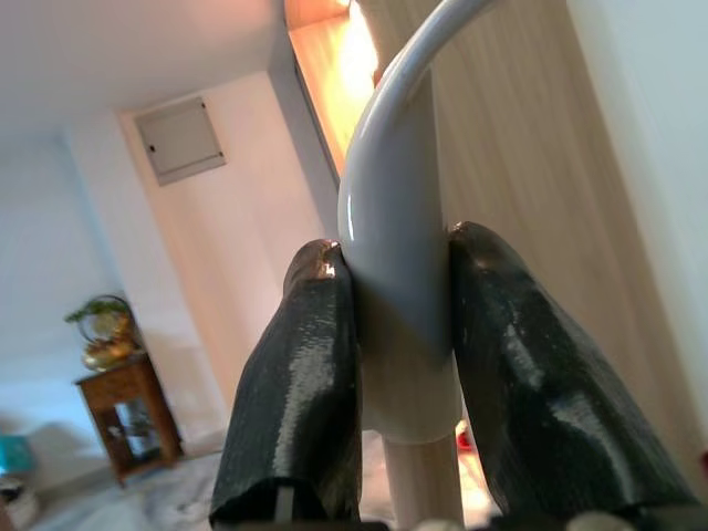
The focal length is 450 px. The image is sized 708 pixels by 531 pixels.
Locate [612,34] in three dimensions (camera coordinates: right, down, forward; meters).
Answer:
(0.499, -0.430, 0.862)

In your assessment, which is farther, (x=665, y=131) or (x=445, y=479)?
(x=665, y=131)

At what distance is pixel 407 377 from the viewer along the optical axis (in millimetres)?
88

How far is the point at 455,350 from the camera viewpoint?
8.4 centimetres

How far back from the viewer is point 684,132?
79.0cm

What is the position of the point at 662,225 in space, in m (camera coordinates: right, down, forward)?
(0.615, -0.065, 0.888)

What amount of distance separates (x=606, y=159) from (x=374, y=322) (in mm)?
1041

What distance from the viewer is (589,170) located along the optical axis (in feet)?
3.108

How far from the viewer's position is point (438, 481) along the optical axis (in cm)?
10.0

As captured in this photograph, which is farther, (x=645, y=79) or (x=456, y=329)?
(x=645, y=79)

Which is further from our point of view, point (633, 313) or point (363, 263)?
point (633, 313)

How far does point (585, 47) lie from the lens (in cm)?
92.7

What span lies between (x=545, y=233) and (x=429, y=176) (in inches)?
37.35

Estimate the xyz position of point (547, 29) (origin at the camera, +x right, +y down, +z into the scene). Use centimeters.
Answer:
(40.4, -47.8, 93.3)

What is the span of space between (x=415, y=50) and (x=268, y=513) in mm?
86

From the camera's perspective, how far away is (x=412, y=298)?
81 mm

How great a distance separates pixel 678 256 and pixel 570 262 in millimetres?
192

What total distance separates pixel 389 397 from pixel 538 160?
0.957 meters

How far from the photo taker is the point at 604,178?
950 millimetres

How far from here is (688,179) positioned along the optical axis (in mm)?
805

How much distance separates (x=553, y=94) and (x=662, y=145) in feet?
0.756
